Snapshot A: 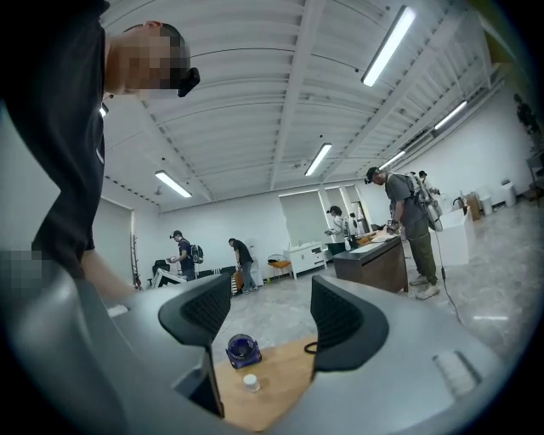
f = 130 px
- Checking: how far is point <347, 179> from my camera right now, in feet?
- 13.8 feet
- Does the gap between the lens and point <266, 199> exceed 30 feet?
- no
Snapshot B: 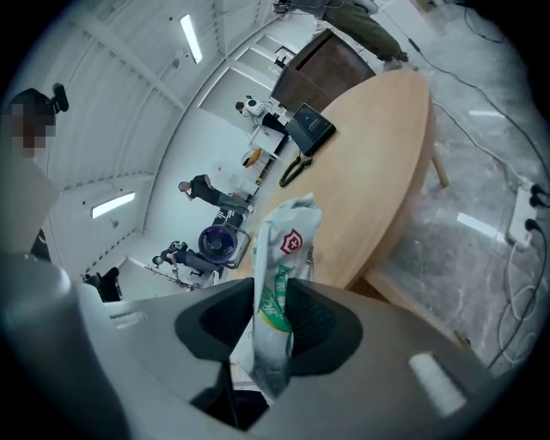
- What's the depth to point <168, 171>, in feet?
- 9.1 feet
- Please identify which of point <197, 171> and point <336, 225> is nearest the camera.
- point <336, 225>
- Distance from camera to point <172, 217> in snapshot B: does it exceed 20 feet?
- no
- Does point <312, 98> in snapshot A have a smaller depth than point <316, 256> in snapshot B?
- no
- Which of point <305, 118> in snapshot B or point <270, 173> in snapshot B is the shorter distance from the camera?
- point <305, 118> in snapshot B
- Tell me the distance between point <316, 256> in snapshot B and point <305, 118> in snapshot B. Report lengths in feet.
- 1.4 feet
